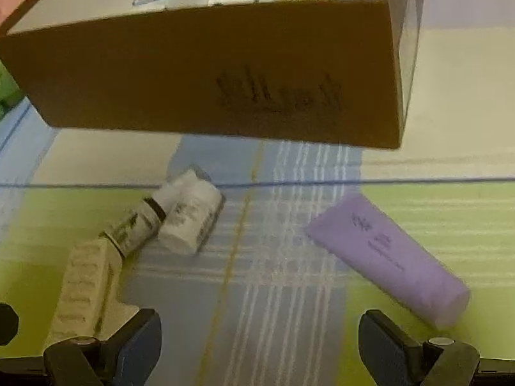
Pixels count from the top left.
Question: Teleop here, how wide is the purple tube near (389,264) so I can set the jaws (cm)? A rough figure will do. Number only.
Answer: 3

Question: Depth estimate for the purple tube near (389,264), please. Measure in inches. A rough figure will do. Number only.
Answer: 10

